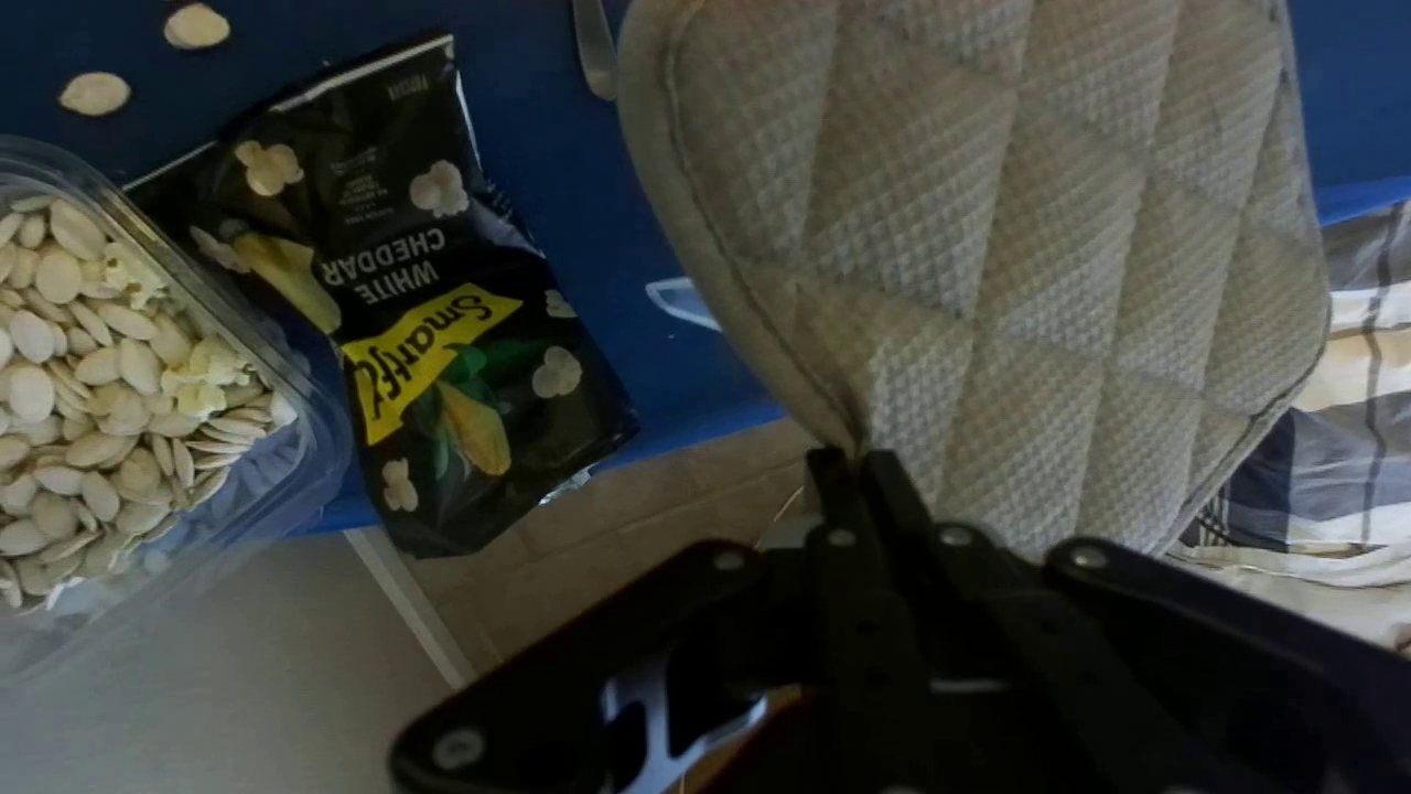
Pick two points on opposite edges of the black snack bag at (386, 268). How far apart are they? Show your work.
Physical size ≈ 16.5 cm
Edges: (282, 101), (534, 504)
Apparent size = √((534 - 282)² + (504 - 101)²) = 475 px
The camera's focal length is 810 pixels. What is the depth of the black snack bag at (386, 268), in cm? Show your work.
Distance = focal length · physical size / apparent size = 810 · 16.5 / 475 = 28.1 cm
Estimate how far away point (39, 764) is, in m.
0.605
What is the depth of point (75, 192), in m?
0.238
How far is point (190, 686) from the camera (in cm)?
79.7
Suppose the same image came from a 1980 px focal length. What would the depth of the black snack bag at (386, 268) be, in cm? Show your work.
Distance = focal length · physical size / apparent size = 1980 · 16.5 / 475 = 68.8 cm
